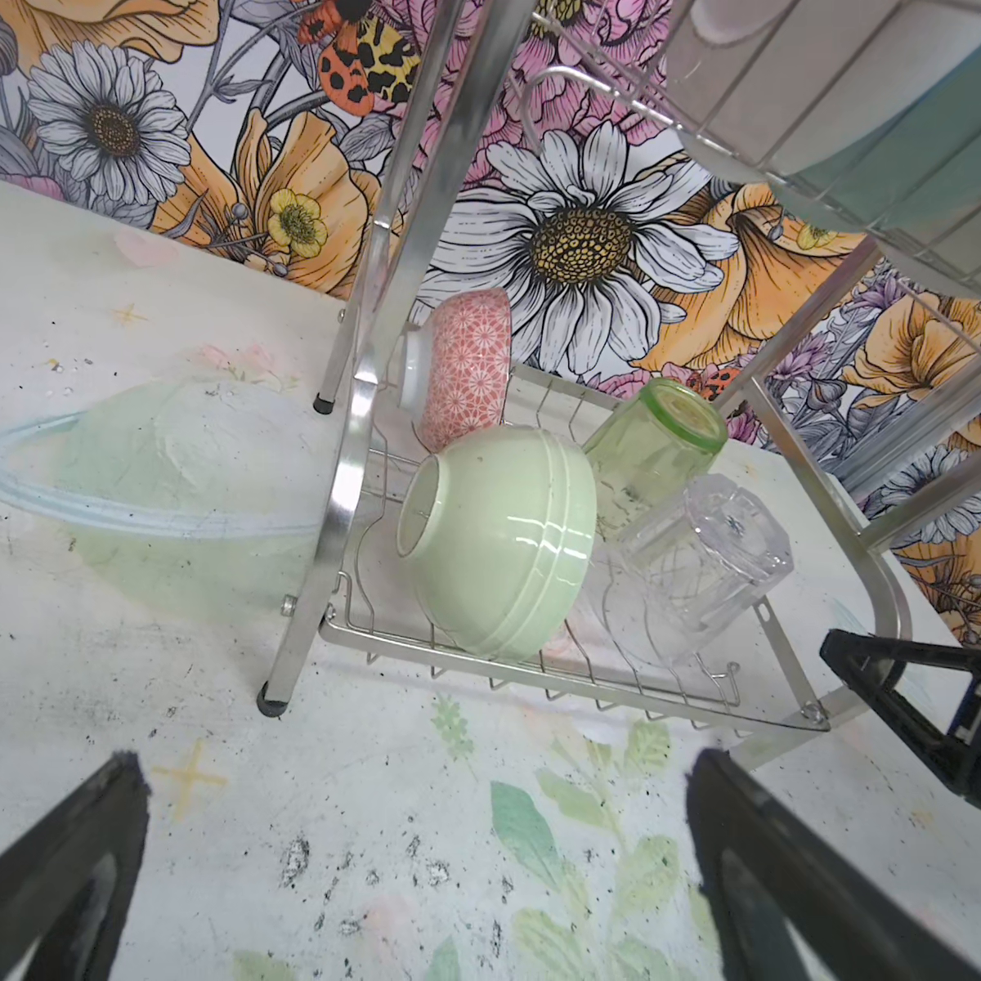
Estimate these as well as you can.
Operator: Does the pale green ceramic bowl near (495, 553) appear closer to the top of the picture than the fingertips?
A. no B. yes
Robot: B
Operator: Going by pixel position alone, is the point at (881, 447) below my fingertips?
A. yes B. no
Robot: B
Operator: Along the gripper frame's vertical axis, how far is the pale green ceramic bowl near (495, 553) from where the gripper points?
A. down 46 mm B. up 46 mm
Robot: A
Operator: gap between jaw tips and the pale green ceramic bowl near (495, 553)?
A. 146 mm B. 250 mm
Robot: A
